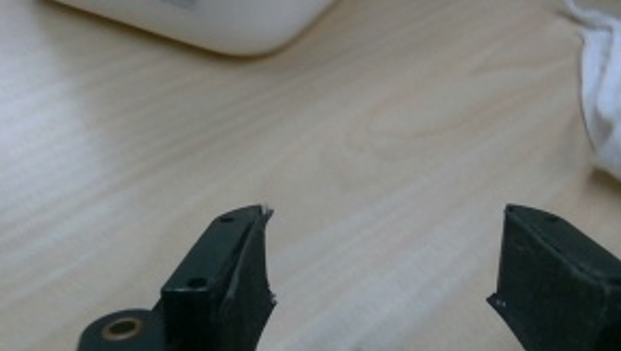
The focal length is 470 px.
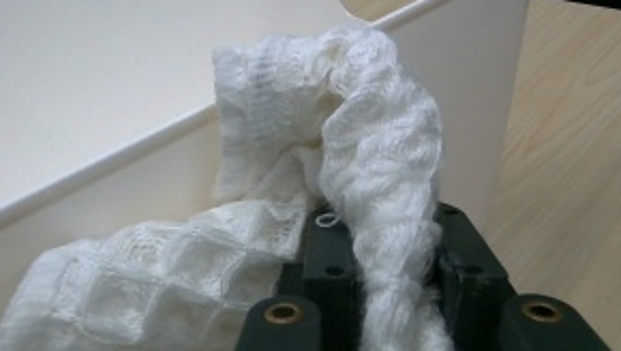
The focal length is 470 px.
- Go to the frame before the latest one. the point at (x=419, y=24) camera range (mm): 255
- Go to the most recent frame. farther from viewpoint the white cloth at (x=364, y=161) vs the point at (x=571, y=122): point at (x=571, y=122)
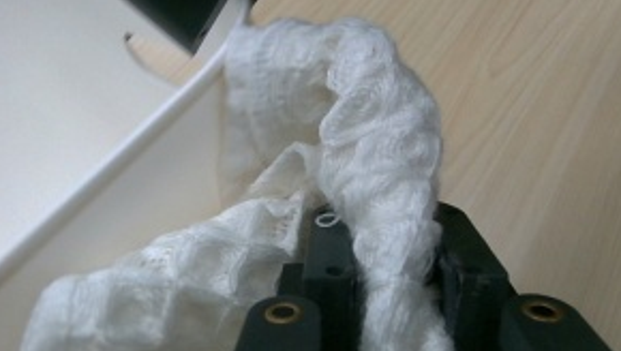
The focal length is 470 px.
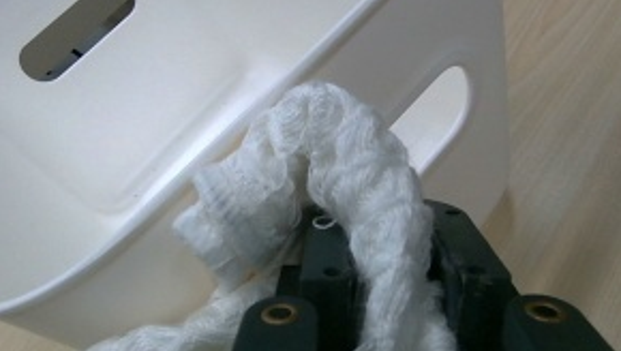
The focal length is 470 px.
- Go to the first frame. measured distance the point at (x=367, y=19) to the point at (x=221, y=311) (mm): 218
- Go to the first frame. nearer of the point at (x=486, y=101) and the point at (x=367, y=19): point at (x=486, y=101)
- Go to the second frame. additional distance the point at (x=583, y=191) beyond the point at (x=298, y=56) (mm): 162
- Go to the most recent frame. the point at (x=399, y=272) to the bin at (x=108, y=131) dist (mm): 286
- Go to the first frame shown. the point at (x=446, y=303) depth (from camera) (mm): 140
